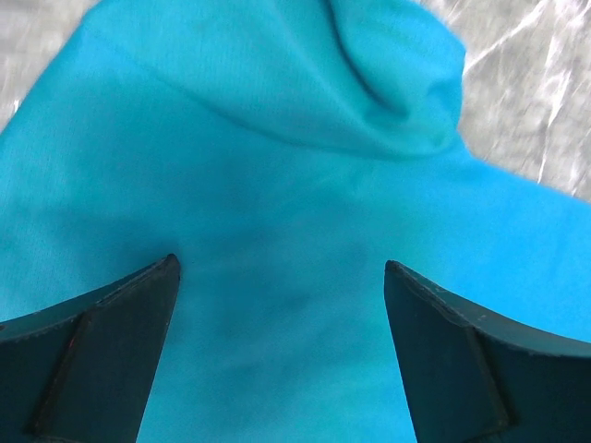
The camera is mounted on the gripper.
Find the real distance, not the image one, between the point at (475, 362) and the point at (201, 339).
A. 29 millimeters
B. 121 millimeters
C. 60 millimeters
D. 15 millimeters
B
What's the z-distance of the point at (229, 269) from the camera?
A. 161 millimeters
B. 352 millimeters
A
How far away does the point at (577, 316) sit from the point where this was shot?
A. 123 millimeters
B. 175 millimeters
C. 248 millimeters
C
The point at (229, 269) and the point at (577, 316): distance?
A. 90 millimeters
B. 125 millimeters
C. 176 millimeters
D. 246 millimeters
D
